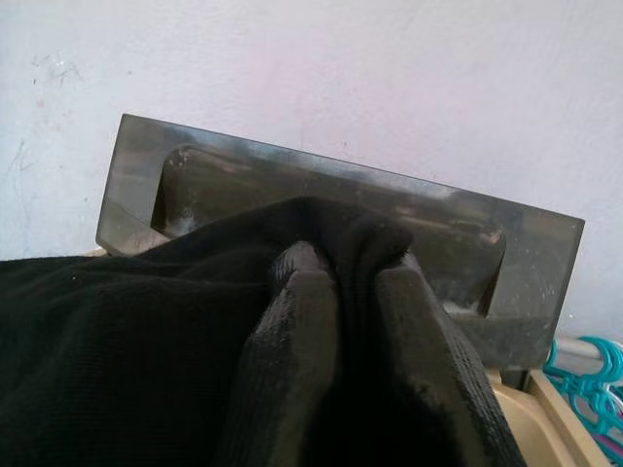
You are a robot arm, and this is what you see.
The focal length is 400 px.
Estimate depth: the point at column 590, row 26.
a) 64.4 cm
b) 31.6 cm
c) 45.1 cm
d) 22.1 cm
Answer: c
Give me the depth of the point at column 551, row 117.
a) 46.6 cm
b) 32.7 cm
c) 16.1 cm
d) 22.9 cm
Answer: a
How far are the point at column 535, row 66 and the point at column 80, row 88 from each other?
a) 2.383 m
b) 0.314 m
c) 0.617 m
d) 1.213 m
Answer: c
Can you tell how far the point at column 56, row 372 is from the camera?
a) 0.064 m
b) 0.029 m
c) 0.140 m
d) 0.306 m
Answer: a
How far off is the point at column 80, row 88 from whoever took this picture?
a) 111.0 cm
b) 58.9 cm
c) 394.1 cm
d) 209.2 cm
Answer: b
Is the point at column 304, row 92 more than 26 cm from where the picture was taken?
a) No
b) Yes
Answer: b
